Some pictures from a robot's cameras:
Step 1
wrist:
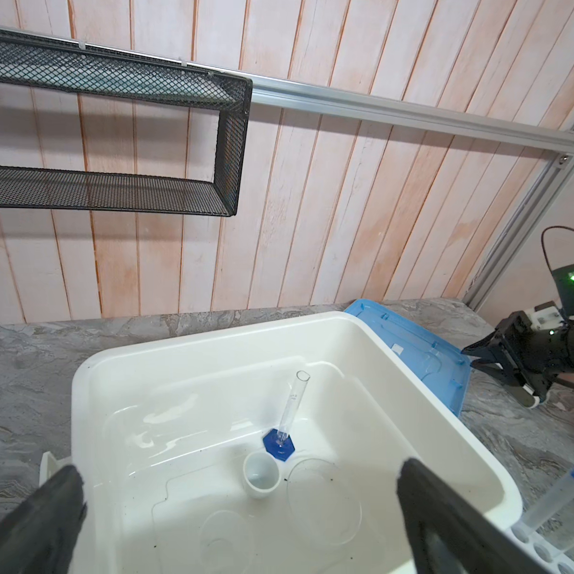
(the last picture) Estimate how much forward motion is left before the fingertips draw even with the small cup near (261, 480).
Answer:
0.192 m
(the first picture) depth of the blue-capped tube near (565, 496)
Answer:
0.313 m
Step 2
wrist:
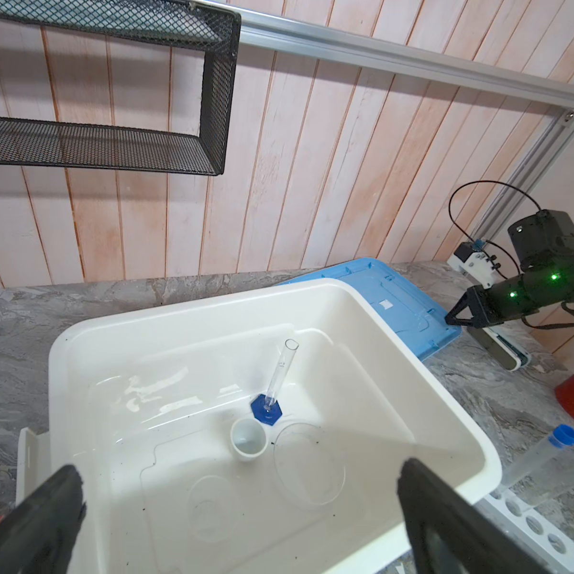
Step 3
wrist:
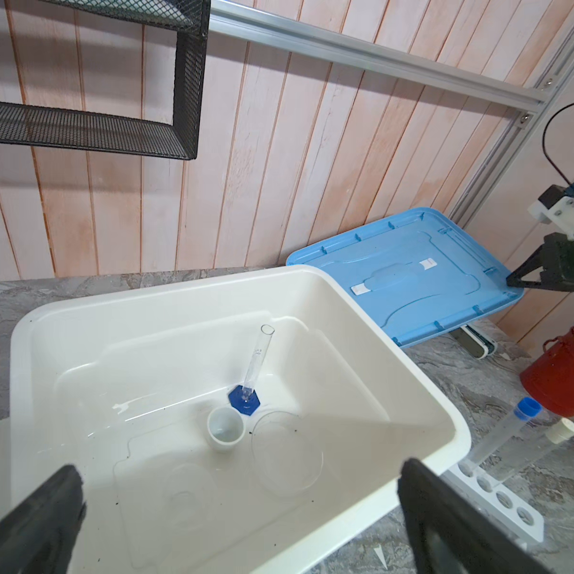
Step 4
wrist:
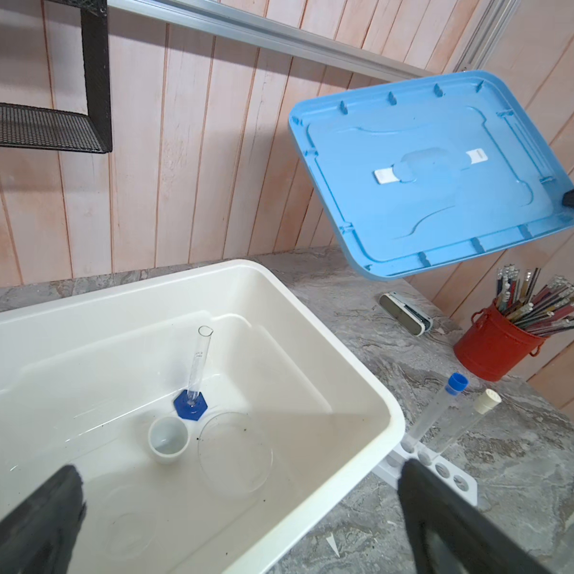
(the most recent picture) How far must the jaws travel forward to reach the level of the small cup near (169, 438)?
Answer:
0.200 m
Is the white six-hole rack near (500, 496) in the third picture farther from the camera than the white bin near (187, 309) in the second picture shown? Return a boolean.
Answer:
True
